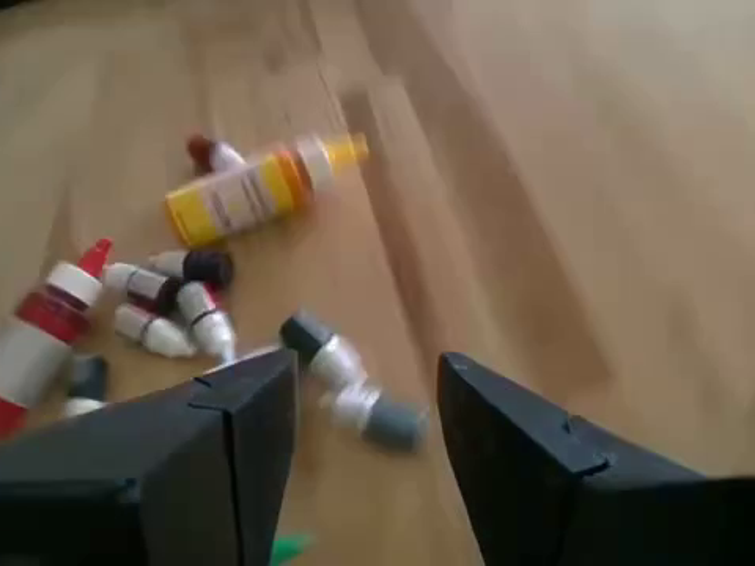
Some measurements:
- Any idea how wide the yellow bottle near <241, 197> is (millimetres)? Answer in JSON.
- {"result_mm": 34}
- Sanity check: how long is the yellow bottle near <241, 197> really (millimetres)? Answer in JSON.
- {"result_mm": 125}
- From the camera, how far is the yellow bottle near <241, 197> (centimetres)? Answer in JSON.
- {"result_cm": 28.1}
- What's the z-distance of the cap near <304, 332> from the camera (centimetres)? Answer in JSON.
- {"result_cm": 25.1}
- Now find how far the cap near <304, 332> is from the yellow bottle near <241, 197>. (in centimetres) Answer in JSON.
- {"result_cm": 8.5}
